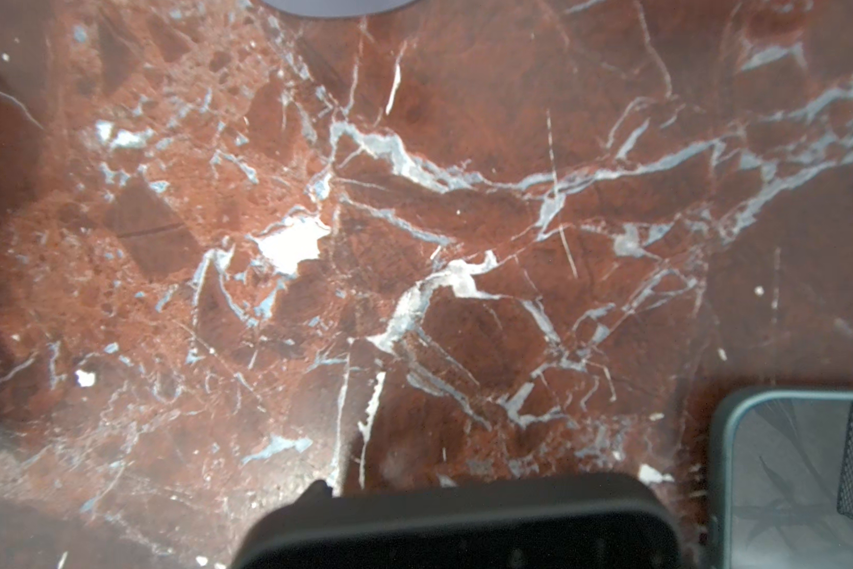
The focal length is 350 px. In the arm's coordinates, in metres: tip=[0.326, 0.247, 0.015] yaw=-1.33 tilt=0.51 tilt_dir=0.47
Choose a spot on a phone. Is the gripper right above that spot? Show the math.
Phone: pixel (842, 472)
Spot straight below the gripper: (458, 486)
Error right in the image: about 0.098 m
Error up in the image: about 0.009 m
Image right, in the arm's axes = (cos(yaw), sin(yaw)) = (cos(-1.33), sin(-1.33)) = (0.238, -0.971)
Image up, in the arm's axes = (-sin(yaw), cos(yaw)) = (0.971, 0.238)
Move = error right * image right + error up * image up = 0.098 * (0.238, -0.971) + 0.009 * (0.971, 0.238) = (0.032, -0.093) m
Target = tip + move = (0.326, 0.247) + (0.032, -0.093) = (0.358, 0.154) m
Distance to move = sqrt(0.032^2 + (-0.093)^2) = 0.098 m
Lined up (within 0.02 m)? 0.098 >= 0.02, so no
